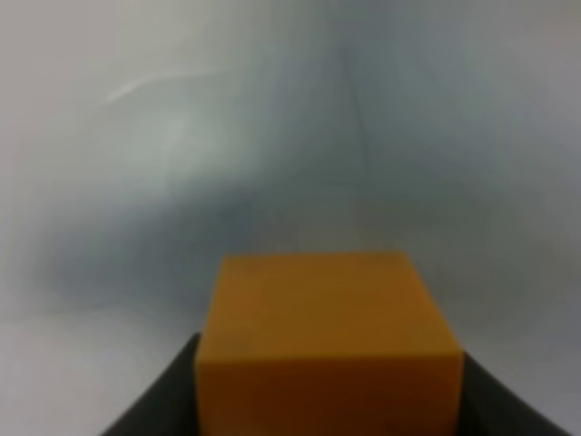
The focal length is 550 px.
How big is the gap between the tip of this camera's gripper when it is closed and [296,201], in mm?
42

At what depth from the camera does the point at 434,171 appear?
139 millimetres

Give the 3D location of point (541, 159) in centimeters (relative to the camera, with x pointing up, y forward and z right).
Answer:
(1.5, 13.8, 6.3)

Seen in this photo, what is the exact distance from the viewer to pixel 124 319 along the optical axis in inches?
5.86

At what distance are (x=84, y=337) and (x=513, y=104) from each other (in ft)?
0.415

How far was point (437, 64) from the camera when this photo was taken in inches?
5.22

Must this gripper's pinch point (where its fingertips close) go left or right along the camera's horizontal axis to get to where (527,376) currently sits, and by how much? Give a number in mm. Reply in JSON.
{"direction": "right", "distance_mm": 43}

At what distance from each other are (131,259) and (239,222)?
1.20 inches

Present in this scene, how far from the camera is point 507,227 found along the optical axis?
142 millimetres

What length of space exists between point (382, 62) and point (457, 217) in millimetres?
44

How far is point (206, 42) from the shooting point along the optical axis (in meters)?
0.132

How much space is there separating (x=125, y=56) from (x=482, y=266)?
0.342 feet

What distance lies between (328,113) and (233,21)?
0.102 feet

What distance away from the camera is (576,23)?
0.428 ft

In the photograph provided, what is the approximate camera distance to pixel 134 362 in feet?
0.495

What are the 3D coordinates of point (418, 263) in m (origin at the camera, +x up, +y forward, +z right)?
(-0.011, 0.144, 0.034)

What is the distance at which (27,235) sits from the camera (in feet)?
0.472

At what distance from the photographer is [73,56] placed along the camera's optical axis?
13.3cm

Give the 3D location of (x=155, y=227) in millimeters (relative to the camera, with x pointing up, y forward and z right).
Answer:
(-2, 143, -35)

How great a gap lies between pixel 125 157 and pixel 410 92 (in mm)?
73

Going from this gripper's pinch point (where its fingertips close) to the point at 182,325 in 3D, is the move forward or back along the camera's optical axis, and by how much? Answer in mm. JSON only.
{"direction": "forward", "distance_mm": 29}

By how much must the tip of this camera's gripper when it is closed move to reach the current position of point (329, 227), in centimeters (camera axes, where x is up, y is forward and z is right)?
(2.9, 2.3, 0.6)
